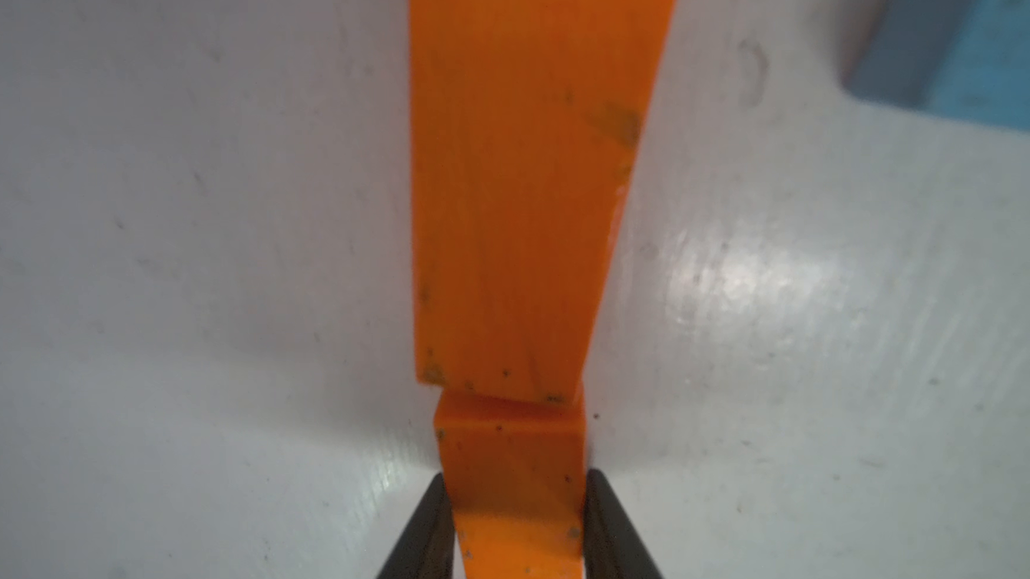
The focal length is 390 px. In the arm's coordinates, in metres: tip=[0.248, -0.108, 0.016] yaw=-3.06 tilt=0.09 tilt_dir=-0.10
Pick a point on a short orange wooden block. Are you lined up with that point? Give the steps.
Short orange wooden block: pixel (510, 497)
Spot straight below the gripper: (499, 482)
Error right in the picture: about 0.003 m
Error up in the picture: about 0.013 m (as if seen from straight overhead; perspective puts the point's pixel below the landing spot)
Picture right, in the arm's axes = (cos(yaw), sin(yaw)) = (cos(-3.06), sin(-3.06)) = (-0.997, -0.082)
Picture up, in the arm's axes = (-sin(yaw), cos(yaw)) = (0.082, -0.997)
Move = error right * picture right + error up * picture up = 0.003 * (-0.997, -0.082) + 0.013 * (0.082, -0.997) = (-0.002, -0.013) m
Goal = tip + move = (0.248, -0.108) + (-0.002, -0.013) = (0.246, -0.121) m
Distance to move = sqrt((-0.002)^2 + (-0.013)^2) = 0.013 m
Lined up (within 0.02 m)? 0.013 < 0.02, so yes
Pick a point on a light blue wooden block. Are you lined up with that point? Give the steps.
Light blue wooden block: pixel (969, 2)
Spot straight below the gripper: (499, 482)
Error right in the picture: about 0.051 m
Error up in the picture: about 0.091 m
Picture right, in the arm's axes = (cos(yaw), sin(yaw)) = (cos(-3.06), sin(-3.06)) = (-0.997, -0.082)
Picture up, in the arm's axes = (-sin(yaw), cos(yaw)) = (0.082, -0.997)
Move = error right * picture right + error up * picture up = 0.051 * (-0.997, -0.082) + 0.091 * (0.082, -0.997) = (-0.043, -0.095) m
Goal = tip + move = (0.248, -0.108) + (-0.043, -0.095) = (0.205, -0.203) m
Distance to move = sqrt((-0.043)^2 + (-0.095)^2) = 0.104 m
Lined up (within 0.02 m)? 0.104 >= 0.02, so no
